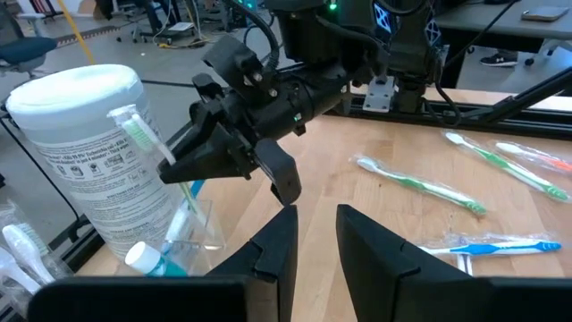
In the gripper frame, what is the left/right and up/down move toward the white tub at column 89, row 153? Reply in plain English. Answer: In the gripper's frame, pointing the fingers straight at the white tub at column 89, row 153 calls for a shift of 182 millimeters to the left and 21 millimeters down.
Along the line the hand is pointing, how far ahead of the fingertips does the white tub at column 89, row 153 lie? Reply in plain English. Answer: The remaining forward travel before the fingers are even with the white tub at column 89, row 153 is 139 millimeters.
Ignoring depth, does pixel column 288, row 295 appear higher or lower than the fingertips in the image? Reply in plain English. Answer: In the image, pixel column 288, row 295 appears lower than the fingertips.
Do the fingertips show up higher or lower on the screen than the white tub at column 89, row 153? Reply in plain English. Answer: The fingertips are lower in the 2D image.
